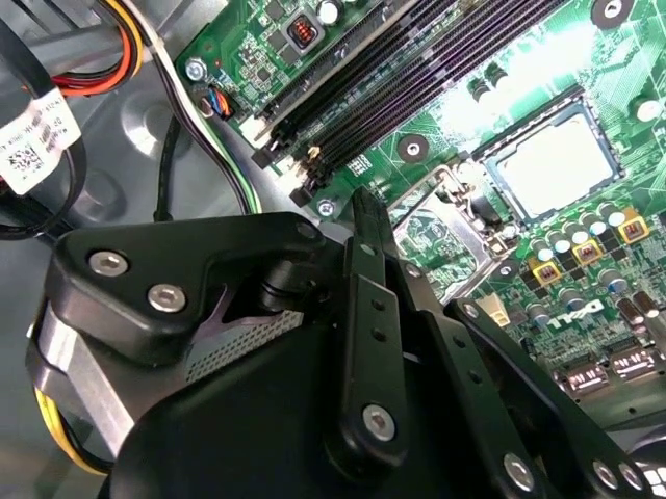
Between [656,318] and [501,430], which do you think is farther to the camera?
[656,318]

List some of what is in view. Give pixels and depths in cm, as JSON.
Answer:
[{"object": "cpu", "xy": [552, 167], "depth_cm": 15.5}]

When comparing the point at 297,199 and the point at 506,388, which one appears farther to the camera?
the point at 297,199

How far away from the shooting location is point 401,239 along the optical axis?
0.615 ft

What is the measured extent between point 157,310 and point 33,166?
0.161 feet

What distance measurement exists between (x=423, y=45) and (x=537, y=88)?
0.046m

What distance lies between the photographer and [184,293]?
0.250 feet

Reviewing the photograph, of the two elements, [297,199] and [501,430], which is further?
[297,199]

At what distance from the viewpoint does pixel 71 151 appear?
0.334ft

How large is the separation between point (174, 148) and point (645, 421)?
0.229 meters

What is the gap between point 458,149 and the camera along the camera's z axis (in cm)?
16.1

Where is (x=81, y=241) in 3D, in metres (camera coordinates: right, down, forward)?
(-0.046, -0.001, 0.075)

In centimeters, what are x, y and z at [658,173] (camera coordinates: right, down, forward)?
(12.9, -2.9, 16.1)

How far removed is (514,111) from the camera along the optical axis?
152 mm

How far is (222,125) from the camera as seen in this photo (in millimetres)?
163

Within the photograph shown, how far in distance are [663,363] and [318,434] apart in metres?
0.224

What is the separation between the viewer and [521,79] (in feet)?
0.474

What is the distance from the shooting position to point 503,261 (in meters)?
0.190
